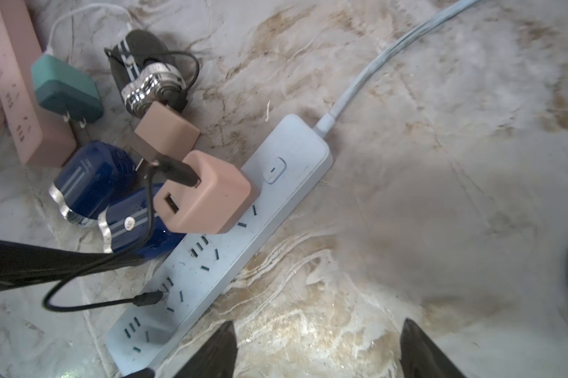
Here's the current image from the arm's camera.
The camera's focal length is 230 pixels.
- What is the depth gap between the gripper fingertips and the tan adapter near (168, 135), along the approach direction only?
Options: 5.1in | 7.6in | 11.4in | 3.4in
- 5.1in
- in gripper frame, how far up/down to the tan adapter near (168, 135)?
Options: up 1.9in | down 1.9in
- up 1.9in
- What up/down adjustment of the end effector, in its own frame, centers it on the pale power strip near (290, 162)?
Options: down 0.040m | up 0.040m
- up 0.040m
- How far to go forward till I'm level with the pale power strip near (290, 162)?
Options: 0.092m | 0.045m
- 0.092m
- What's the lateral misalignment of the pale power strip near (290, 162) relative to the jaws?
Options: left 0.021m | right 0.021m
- left 0.021m
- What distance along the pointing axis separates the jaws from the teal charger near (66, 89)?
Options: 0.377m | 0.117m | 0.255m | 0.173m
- 0.173m
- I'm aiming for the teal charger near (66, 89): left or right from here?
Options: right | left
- left
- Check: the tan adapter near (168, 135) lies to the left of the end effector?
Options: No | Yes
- Yes
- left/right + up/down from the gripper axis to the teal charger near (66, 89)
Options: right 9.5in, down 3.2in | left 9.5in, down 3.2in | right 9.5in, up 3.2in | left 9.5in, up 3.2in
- left 9.5in, up 3.2in
